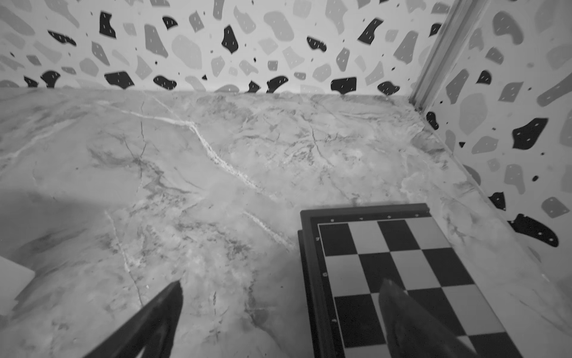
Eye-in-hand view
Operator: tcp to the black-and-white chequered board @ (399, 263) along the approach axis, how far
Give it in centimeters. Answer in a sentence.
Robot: The forward offset of the black-and-white chequered board @ (399, 263) from the gripper's fingertips along the approach axis is 5.2 cm.
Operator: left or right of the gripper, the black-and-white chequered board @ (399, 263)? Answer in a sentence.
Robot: The lateral correction needed for the black-and-white chequered board @ (399, 263) is to the right.
